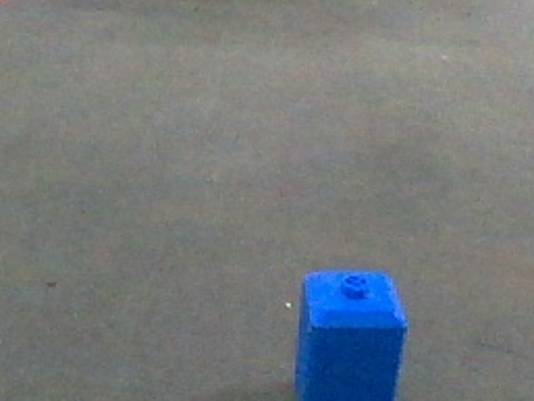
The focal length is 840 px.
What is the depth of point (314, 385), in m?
0.405
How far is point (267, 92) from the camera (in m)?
0.900
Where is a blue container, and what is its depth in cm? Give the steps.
Location: (352, 316)
Opposite edges: (298, 355), (402, 355)
Size in pixels = 402 - 298 = 104 px
Actual size ≈ 4.9 cm
Distance = focal length * actual size / size in pixels = 840 * 4.9 / 104 = 39.6 cm
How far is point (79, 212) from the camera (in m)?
0.635
